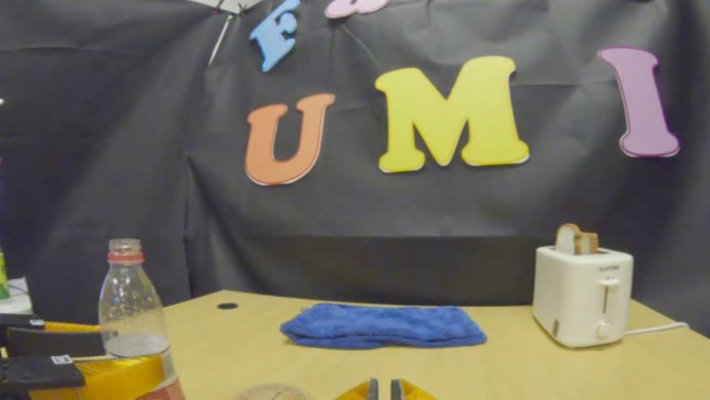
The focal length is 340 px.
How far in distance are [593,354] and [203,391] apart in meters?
0.553

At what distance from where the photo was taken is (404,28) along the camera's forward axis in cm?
87.5

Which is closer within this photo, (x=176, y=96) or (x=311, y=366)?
(x=311, y=366)

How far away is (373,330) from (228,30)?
1512mm

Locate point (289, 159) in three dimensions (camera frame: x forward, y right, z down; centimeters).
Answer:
(95.8, -19.5, -13.9)

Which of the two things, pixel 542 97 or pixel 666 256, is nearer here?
pixel 666 256

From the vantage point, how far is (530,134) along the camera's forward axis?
64.4 centimetres

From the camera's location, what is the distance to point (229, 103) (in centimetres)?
112.8

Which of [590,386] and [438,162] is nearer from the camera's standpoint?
[590,386]

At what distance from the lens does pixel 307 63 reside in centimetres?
103.0

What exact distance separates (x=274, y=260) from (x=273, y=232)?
0.297 feet

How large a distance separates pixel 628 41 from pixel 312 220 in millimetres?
993

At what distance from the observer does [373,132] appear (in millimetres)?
845

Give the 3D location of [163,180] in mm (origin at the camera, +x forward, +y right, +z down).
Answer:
(987, -652, -93)

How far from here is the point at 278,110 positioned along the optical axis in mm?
1026

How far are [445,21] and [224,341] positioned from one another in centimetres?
105.3

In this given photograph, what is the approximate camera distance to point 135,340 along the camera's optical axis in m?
0.187

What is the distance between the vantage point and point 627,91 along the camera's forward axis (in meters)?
0.488

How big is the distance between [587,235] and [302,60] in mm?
1029

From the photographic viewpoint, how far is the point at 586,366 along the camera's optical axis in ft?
1.013

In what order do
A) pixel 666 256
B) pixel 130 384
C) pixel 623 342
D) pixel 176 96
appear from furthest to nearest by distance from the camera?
1. pixel 176 96
2. pixel 666 256
3. pixel 623 342
4. pixel 130 384

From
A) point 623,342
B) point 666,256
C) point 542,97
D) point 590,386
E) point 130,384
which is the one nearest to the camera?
point 130,384

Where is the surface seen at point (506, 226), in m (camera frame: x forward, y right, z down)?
(0.648, 0.323, 0.059)
